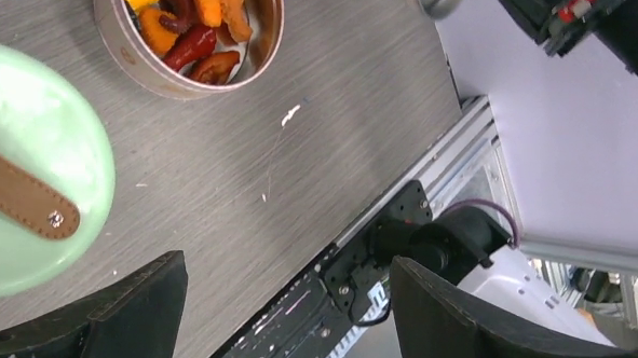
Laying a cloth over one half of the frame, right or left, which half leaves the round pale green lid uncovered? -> right
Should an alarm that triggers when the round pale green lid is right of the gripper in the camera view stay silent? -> yes
